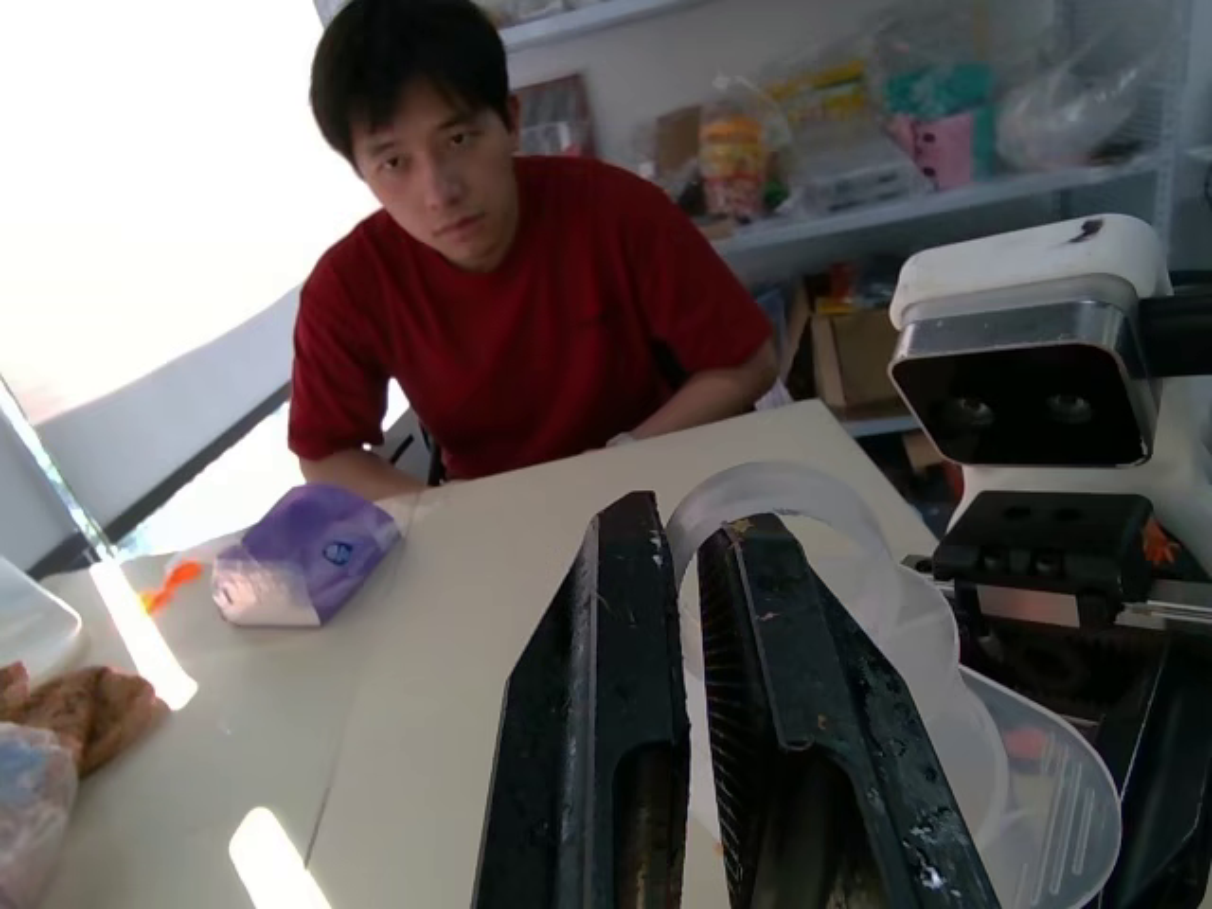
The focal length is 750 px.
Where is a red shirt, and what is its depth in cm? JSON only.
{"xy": [523, 364], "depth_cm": 92.7}
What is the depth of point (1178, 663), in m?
0.133
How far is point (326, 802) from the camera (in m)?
0.409
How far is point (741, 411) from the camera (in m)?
0.933
